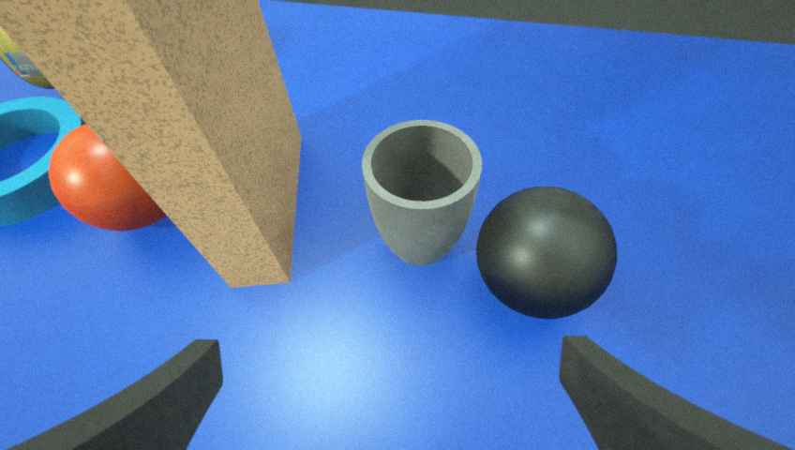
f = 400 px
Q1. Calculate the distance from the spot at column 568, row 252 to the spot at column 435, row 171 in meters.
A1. 0.088 m

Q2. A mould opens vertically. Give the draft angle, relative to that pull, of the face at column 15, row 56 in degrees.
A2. 8°

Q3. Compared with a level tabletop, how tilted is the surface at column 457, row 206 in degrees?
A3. 90°

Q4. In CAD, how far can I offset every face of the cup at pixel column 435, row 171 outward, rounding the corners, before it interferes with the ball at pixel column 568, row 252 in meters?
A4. 0.007 m

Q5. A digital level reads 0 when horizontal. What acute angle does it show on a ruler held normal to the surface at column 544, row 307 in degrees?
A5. 7°

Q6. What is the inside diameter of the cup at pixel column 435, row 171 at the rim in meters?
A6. 0.048 m

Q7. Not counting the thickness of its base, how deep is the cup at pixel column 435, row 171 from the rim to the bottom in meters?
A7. 0.065 m

